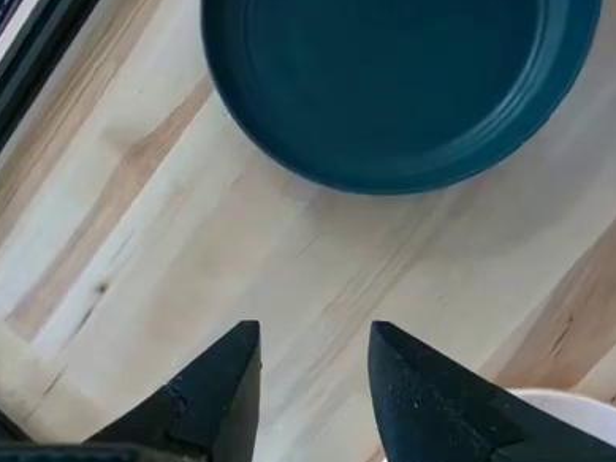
Which is farther away in this picture, pixel (593,405) or pixel (73,402)?
pixel (73,402)

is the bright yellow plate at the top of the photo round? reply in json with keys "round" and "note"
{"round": true, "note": "the plate is dark teal, not bright yellow"}

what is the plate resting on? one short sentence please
the plate is on a light wooden surface.

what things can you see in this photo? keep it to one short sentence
there's a plate, part of a white rounded thing, a dark-edged thing in the top left corner, a wooden surface and the black gripper fingers.

From where this photo was taken, how far away is the point located at (398,62) in centimeters? No need to be exact.
29 cm

